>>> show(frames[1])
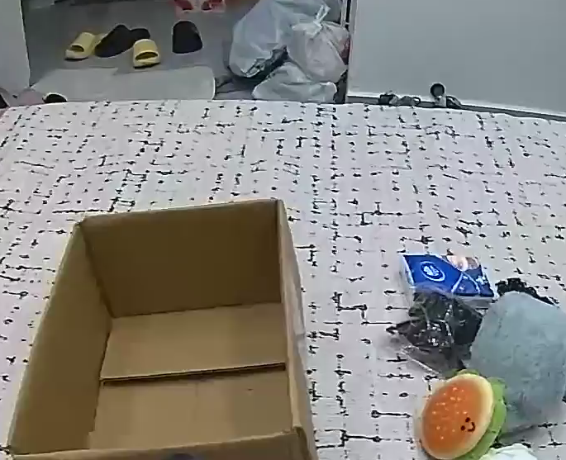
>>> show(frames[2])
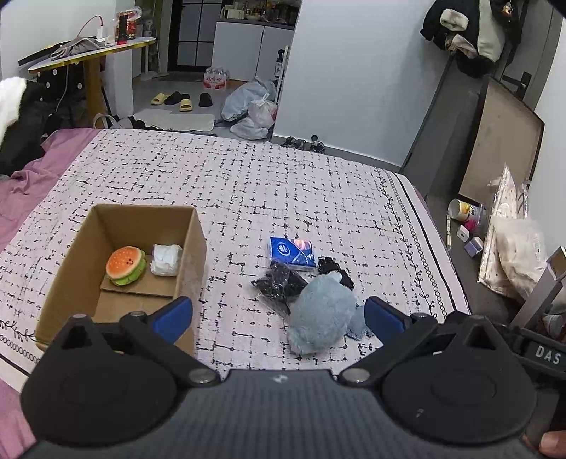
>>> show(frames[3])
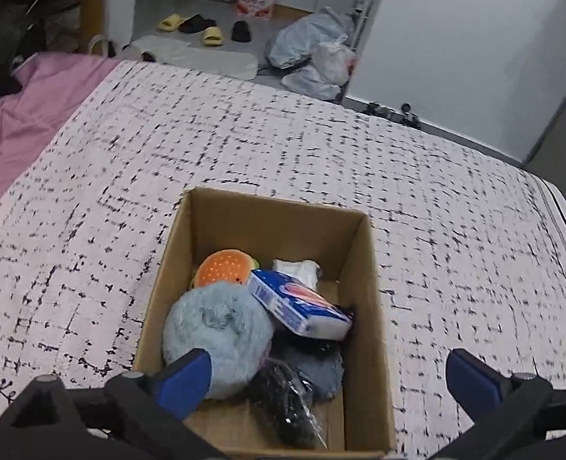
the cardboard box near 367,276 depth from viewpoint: 29.3 cm.
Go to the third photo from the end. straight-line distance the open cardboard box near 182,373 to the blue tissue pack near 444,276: 22.9 cm.
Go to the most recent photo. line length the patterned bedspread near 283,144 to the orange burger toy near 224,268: 29.1 cm.
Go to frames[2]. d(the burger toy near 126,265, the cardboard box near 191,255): 10.3 cm.
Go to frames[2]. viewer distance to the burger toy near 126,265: 29.7 cm.
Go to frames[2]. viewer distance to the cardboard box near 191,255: 27.8 cm.
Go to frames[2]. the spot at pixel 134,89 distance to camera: 208.6 cm.
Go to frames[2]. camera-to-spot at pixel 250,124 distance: 156.5 cm.
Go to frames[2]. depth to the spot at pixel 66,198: 40.8 cm.
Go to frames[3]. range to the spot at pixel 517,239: 53.6 cm.
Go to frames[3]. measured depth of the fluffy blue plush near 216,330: 26.6 cm.
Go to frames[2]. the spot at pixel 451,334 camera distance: 7.3 cm.
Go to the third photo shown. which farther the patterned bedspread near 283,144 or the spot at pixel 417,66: The spot at pixel 417,66.
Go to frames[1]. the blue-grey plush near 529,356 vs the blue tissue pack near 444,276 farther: The blue tissue pack.
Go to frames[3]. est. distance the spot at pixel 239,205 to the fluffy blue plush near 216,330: 10.8 cm.
